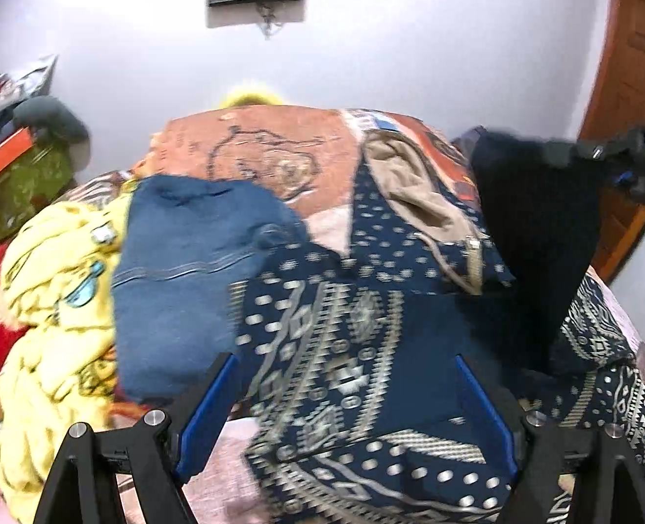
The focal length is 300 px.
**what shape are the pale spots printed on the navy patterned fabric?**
they're mostly small rounded dots or ovals.

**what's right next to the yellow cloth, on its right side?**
a folded blue denim garment

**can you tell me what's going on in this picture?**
a two-jawed black gripper with blue pads is facing a messy heap of clothes and fabrics, with a pale wall and a brown wooden door behind it.

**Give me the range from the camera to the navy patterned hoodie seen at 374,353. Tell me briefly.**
Approximately 255 millimetres.

